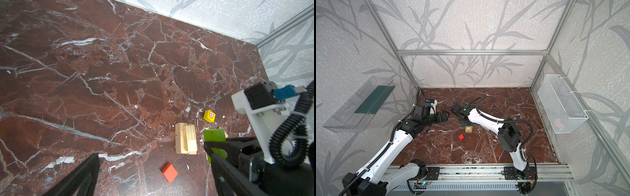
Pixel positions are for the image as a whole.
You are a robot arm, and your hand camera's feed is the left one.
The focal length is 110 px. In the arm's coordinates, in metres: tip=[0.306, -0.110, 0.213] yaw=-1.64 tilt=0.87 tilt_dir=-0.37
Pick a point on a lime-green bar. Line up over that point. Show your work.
Lime-green bar: pixel (214, 135)
Spot straight below the gripper: (127, 148)
Error right in the picture: about 0.159 m
Error up in the picture: about 0.026 m
Picture right, in the arm's axes = (cos(yaw), sin(yaw)) = (cos(-1.64), sin(-1.64)) = (-0.069, -0.998)
Picture up, in the arm's axes = (-sin(yaw), cos(yaw)) = (0.998, -0.069)
Move = error right * picture right + error up * picture up = 0.159 * (-0.069, -0.998) + 0.026 * (0.998, -0.069) = (0.015, -0.160) m
Goal = tip + move = (0.306, -0.110) + (0.015, -0.160) = (0.321, -0.270) m
Distance to move = sqrt(0.015^2 + (-0.160)^2) = 0.161 m
Lined up to begin with (within 0.02 m)? 0.161 >= 0.02, so no
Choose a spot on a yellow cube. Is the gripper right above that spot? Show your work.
Yellow cube: pixel (209, 115)
Spot straight below the gripper: (127, 148)
Error right in the picture: about 0.260 m
Error up in the picture: about 0.089 m
Picture right, in the arm's axes = (cos(yaw), sin(yaw)) = (cos(-1.64), sin(-1.64)) = (-0.069, -0.998)
Picture up, in the arm's axes = (-sin(yaw), cos(yaw)) = (0.998, -0.069)
Move = error right * picture right + error up * picture up = 0.260 * (-0.069, -0.998) + 0.089 * (0.998, -0.069) = (0.071, -0.266) m
Goal = tip + move = (0.306, -0.110) + (0.071, -0.266) = (0.377, -0.376) m
Distance to move = sqrt(0.071^2 + (-0.266)^2) = 0.275 m
Lined up (within 0.02 m)? 0.275 >= 0.02, so no
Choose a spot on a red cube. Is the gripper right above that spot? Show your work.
Red cube: pixel (169, 173)
Spot straight below the gripper: (127, 148)
Error right in the picture: about 0.109 m
Error up in the picture: about -0.057 m
Picture right, in the arm's axes = (cos(yaw), sin(yaw)) = (cos(-1.64), sin(-1.64)) = (-0.069, -0.998)
Picture up, in the arm's axes = (-sin(yaw), cos(yaw)) = (0.998, -0.069)
Move = error right * picture right + error up * picture up = 0.109 * (-0.069, -0.998) + (-0.057) * (0.998, -0.069) = (-0.064, -0.105) m
Goal = tip + move = (0.306, -0.110) + (-0.064, -0.105) = (0.242, -0.215) m
Distance to move = sqrt((-0.064)^2 + (-0.105)^2) = 0.123 m
Lined up (within 0.02 m)? 0.123 >= 0.02, so no
